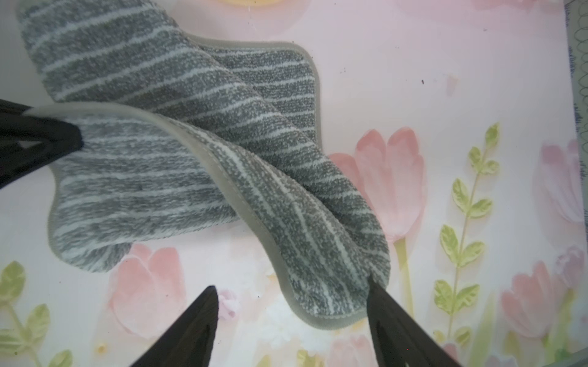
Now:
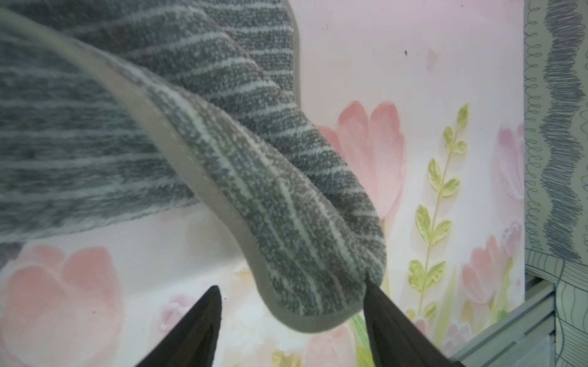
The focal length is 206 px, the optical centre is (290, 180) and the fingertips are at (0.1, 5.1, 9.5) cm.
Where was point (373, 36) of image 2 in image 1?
[388, 72]
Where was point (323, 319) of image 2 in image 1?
[334, 319]
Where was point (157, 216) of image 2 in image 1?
[211, 229]
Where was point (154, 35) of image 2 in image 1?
[212, 105]
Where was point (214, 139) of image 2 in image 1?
[249, 175]
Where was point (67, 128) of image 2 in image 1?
[159, 169]
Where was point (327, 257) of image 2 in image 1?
[334, 265]
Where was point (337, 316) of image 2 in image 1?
[345, 318]
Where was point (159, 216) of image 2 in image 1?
[211, 229]
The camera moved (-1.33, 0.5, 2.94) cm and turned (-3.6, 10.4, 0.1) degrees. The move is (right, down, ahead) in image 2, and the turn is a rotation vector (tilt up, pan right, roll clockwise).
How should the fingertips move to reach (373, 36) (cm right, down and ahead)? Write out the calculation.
In image 1: (388, 72)
Lens distortion: small
Corrected for the turn = (388, 72) rotated by (3.6, -10.4, -0.1) degrees = (348, 63)
Disparity in y = 63 - 36 = 27 px
Pixels from centre = 63 - 180 = -117 px
Depth = (focal length * move down - pixels from centre * move ahead) / disparity = (206 * 0.5 - (-117) * 2.94) / 27 = (103 - (-343.98)) / 27 = 446.98 / 27 = 16.6 cm
Right of the camera ≈ 6.7 cm
Down from the camera ≈ -10.8 cm
From the fingertips = (right, down, depth) - fingertips = (6.7, -10.8, 16.6) - (0.1, 5.1, 9.5) = (6.6, -15.9, 7.1) cm
Between the fingers? no
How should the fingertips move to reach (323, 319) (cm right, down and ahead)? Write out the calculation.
In image 1: (334, 319)
Lens distortion: small
Corrected for the turn = (334, 319) rotated by (3.6, -10.4, -0.1) degrees = (295, 298)
Disparity in x = 295 - 323 = -28 px
Pixels from centre = 295 - 290 = 5 px
Depth = (focal length * move right - pixels from centre * move ahead) / disparity = (206 * (-1.33) - 5 * 2.94) / (-28) = (-273.98 - 14.7) / (-28) = -288.68 / (-28) = 10.3 cm
Right of the camera ≈ 1.6 cm
Down from the camera ≈ 6.5 cm
From the fingertips = (right, down, depth) - fingertips = (1.6, 6.5, 10.3) - (0.1, 5.1, 9.5) = (1.5, 1.4, 0.8) cm
Between the fingers? maybe
